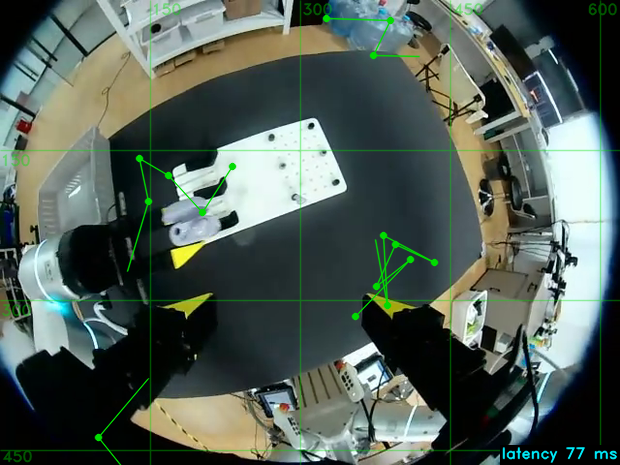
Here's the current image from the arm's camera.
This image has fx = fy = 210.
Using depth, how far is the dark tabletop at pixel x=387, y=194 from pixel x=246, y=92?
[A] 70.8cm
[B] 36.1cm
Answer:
[B] 36.1cm
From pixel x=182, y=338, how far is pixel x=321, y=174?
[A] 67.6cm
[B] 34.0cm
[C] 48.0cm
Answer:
[B] 34.0cm
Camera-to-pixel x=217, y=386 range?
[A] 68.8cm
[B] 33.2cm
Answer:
[B] 33.2cm
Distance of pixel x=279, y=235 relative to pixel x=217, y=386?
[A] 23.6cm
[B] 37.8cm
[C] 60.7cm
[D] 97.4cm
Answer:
[B] 37.8cm
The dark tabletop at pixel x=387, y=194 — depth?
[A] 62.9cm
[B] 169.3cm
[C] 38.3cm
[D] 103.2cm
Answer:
[C] 38.3cm
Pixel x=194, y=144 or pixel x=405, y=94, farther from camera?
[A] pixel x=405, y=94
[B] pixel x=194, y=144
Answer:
[A] pixel x=405, y=94
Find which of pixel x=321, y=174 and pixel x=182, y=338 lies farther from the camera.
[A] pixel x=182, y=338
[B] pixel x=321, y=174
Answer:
[B] pixel x=321, y=174
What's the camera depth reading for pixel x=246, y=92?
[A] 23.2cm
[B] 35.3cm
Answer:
[B] 35.3cm
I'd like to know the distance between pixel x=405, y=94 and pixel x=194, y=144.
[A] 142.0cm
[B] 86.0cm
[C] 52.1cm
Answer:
[C] 52.1cm
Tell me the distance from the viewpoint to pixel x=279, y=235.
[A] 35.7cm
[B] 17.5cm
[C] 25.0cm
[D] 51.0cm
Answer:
[A] 35.7cm
